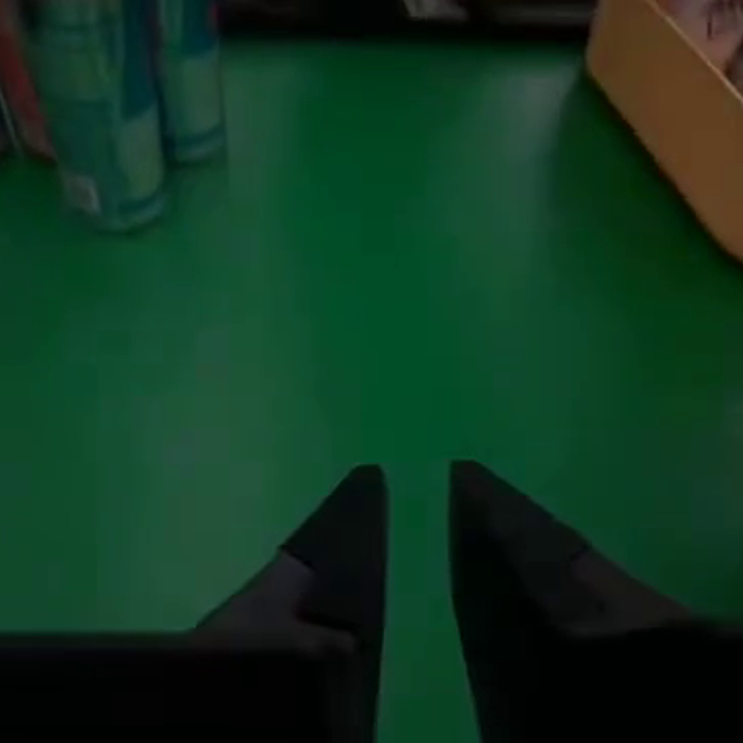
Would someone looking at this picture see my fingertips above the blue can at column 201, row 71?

no

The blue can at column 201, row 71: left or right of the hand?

left

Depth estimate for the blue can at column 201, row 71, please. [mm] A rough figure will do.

346 millimeters

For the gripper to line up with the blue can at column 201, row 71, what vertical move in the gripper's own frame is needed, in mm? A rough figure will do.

82 millimeters up

